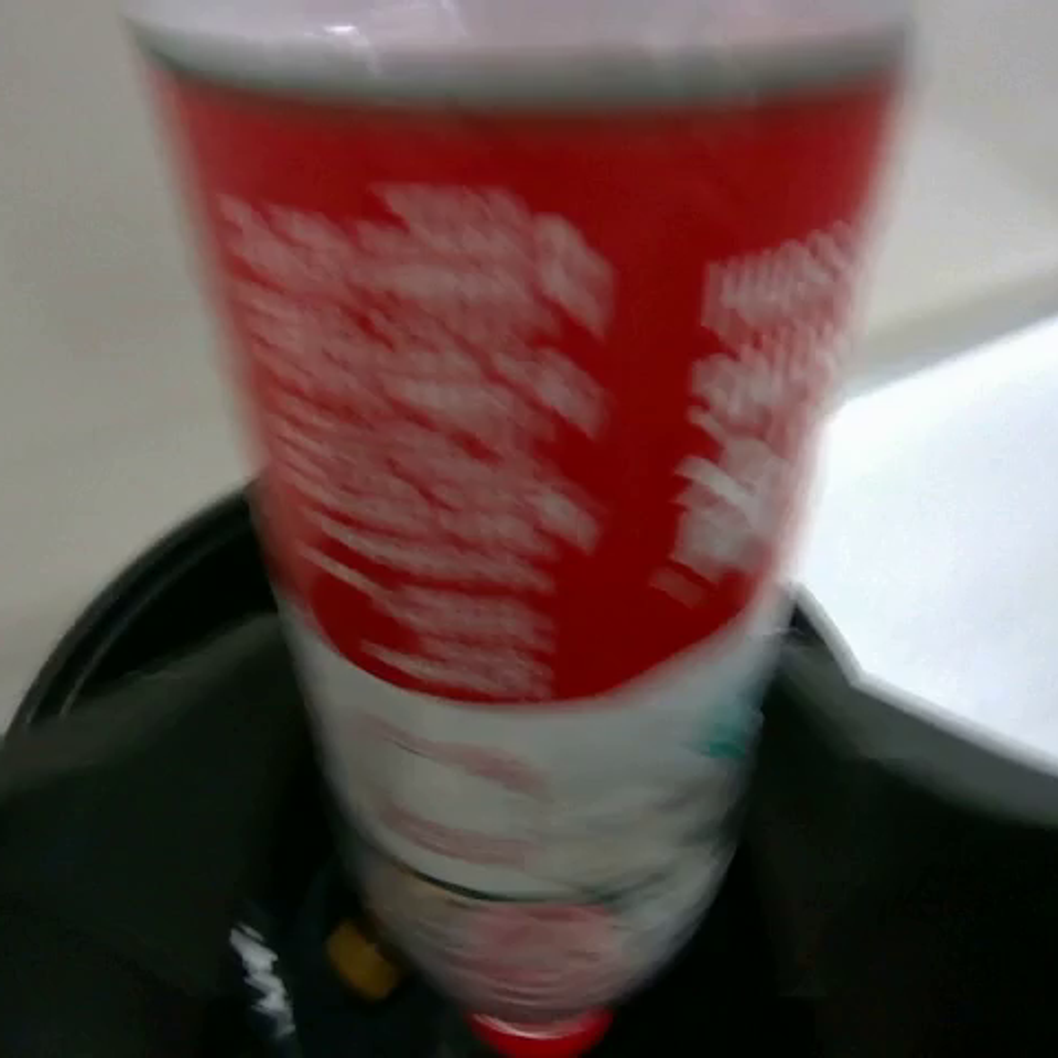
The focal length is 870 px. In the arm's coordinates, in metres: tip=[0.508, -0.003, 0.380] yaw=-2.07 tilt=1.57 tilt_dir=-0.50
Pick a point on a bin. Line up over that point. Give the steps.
Bin: at (992, 761)
Going straight down, the gripper lands at: (515, 1026)
Error right in the picture ~ 0.046 m
Error up in the picture ~ -0.045 m (measured parallel to the ground, though from here the point appears above the landing spot)
Picture right, in the arm's axes = (cos(yaw), sin(yaw)) = (cos(-2.07), sin(-2.07)) = (-0.479, -0.878)
Picture up, in the arm's axes = (-sin(yaw), cos(yaw)) = (0.878, -0.479)
Move = error right * picture right + error up * picture up = 0.046 * (-0.479, -0.878) + (-0.045) * (0.878, -0.479) = (-0.062, -0.019) m
New position = tip + move = (0.508, -0.003) + (-0.062, -0.019) = (0.446, -0.022) m
Distance to move = sqrt((-0.062)**2 + (-0.019)**2) = 0.065 m
Lined up to begin with (within 0.02 m)? 0.065 >= 0.02, so no
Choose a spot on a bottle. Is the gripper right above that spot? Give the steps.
Bottle: at (532, 441)
Going straight down, the gripper lands at: (515, 1026)
Error right in the picture ~ 0.001 m
Error up in the picture ~ -0.028 m (measured parallel to the ground, though from here the point appears above the landing spot)
Picture right, in the arm's axes = (cos(yaw), sin(yaw)) = (cos(-2.07), sin(-2.07)) = (-0.479, -0.878)
Picture up, in the arm's axes = (-sin(yaw), cos(yaw)) = (0.878, -0.479)
Move = error right * picture right + error up * picture up = 0.001 * (-0.479, -0.878) + (-0.028) * (0.878, -0.479) = (-0.025, 0.013) m
New position = tip + move = (0.508, -0.003) + (-0.025, 0.013) = (0.483, 0.010) m
Distance to move = sqrt((-0.025)**2 + 0.013**2) = 0.028 m
Lined up (within 0.02 m)? 0.028 >= 0.02, so no
